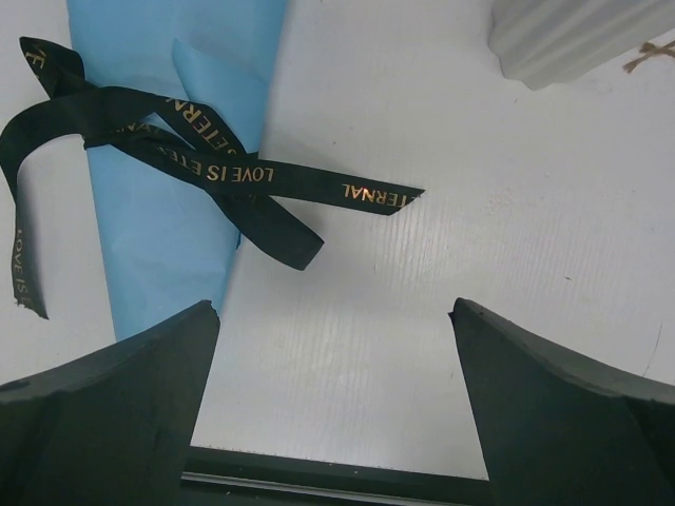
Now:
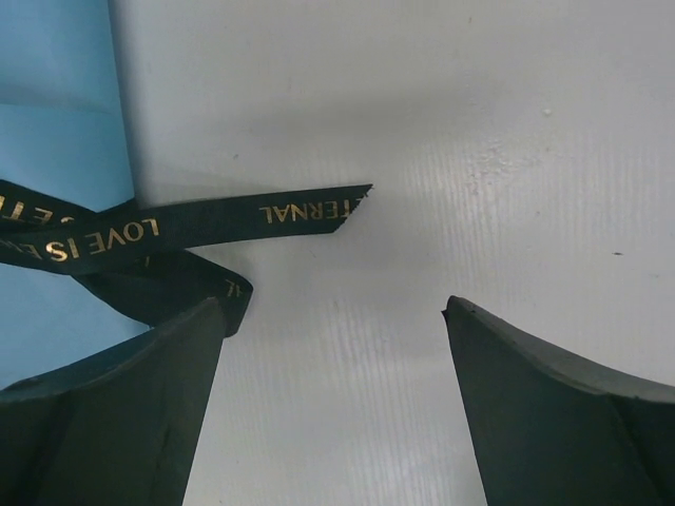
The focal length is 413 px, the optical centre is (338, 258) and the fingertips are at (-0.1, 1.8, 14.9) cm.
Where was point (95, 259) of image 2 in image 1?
[231, 185]
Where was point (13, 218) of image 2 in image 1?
[206, 139]
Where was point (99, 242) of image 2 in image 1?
[238, 175]
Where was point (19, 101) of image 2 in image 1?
[228, 61]
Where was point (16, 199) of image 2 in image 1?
[216, 127]
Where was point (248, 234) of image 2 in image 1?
[329, 200]
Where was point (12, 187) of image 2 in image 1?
[217, 117]
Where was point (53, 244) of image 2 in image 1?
[213, 166]
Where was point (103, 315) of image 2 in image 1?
[223, 226]
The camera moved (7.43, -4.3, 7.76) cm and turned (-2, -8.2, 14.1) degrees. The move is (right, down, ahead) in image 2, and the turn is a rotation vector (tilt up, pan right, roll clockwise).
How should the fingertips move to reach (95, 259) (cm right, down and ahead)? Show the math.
Same point in image 1: (231, 185)
Lens distortion: small
With the camera's turn undone = (231, 185) rotated by (2, 8.2, -14.1) degrees = (275, 193)
Disparity in x = 275 - 95 = 180 px
Pixels from centre = 275 - 338 = -63 px
Depth = (focal length * move right - pixels from centre * move ahead) / disparity = (413 * 7.43 - (-63) * 7.76) / 180 = (3068.59 - (-488.88)) / 180 = 3557.47 / 180 = 19.8 cm
Right of the camera ~ -11.8 cm
Down from the camera ~ 0.0 cm
From the fingertips = (right, down, depth) - fingertips = (-11.8, 0.0, 19.8) - (-0.1, 1.8, 14.9) = (-11.7, -1.8, 4.9) cm
Would the fingertips close on that exact spot? no
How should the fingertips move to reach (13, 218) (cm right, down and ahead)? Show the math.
Same point in image 1: (206, 139)
Lens distortion: small
With the camera's turn undone = (206, 139) rotated by (2, 8.2, -14.1) degrees = (242, 156)
Disparity in x = 242 - 13 = 229 px
Pixels from centre = 242 - 338 = -96 px
Depth = (focal length * move right - pixels from centre * move ahead) / disparity = (413 * 7.43 - (-96) * 7.76) / 229 = (3068.59 - (-744.96)) / 229 = 3813.55 / 229 = 16.7 cm
Right of the camera ~ -13.4 cm
Down from the camera ~ -1.6 cm
From the fingertips = (right, down, depth) - fingertips = (-13.4, -1.6, 16.7) - (-0.1, 1.8, 14.9) = (-13.3, -3.4, 1.8) cm
Would the fingertips close on that exact spot? no
